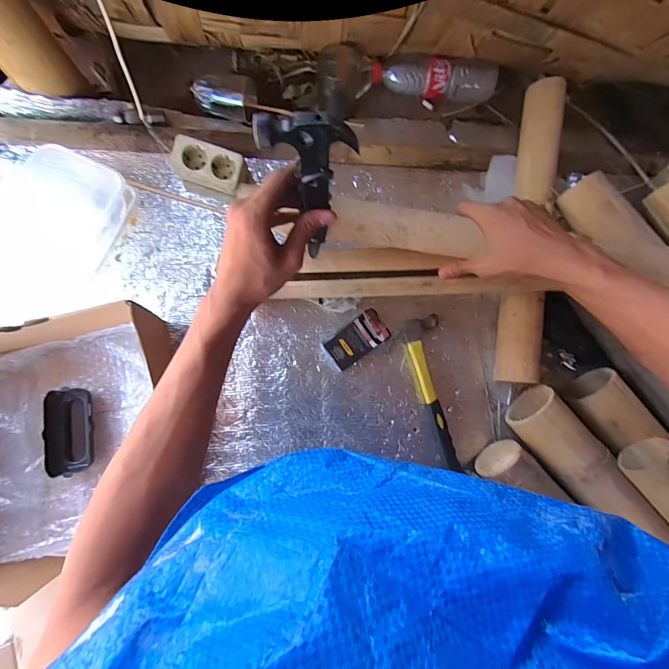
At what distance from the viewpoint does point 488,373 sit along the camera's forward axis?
53.3 cm

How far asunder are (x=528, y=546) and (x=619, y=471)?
0.415 meters

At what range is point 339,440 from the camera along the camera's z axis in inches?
19.32

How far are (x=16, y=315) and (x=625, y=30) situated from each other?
1.006 m

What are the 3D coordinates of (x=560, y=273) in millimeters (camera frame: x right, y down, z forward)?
(219, -60, 311)

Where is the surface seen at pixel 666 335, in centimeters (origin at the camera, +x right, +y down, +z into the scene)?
(25.8, 0.1, 24.9)

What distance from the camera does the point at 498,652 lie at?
149mm

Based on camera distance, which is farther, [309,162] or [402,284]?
[402,284]

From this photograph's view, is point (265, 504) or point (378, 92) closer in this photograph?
point (265, 504)

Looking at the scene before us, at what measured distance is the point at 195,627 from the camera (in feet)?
0.464

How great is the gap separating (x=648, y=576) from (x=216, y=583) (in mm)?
250

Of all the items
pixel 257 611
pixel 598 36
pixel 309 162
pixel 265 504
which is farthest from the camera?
pixel 598 36

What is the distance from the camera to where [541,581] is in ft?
0.512

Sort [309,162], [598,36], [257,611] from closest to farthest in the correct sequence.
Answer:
1. [257,611]
2. [309,162]
3. [598,36]

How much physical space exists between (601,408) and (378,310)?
36.0 centimetres

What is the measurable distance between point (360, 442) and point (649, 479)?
0.379 meters

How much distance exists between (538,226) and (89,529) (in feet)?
1.591

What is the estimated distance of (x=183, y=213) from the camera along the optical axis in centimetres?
52.1

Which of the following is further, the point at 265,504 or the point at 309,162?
the point at 309,162

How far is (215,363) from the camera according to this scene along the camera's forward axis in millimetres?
297

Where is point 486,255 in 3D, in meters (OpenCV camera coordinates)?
(0.177, -0.091, 0.373)

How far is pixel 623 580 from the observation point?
18.8 cm

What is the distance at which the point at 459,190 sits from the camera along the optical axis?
1.903 ft
